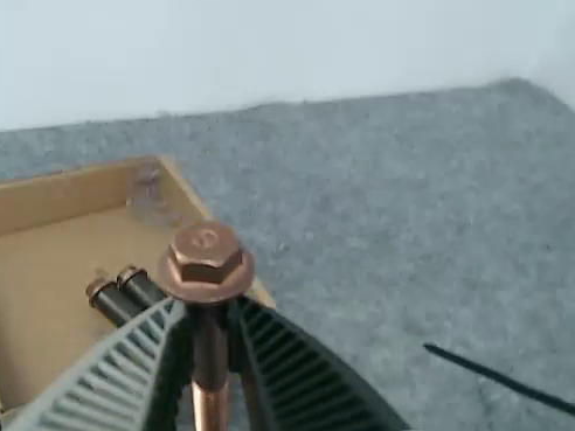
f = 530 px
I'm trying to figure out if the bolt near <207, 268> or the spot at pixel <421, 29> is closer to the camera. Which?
the bolt near <207, 268>
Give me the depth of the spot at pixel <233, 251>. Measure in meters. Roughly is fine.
approx. 0.11 m
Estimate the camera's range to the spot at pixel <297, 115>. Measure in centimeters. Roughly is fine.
approx. 58 cm
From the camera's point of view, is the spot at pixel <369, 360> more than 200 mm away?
yes
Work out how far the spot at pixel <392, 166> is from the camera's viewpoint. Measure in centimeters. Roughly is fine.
approx. 55 cm
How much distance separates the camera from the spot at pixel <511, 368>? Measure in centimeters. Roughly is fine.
approx. 40 cm
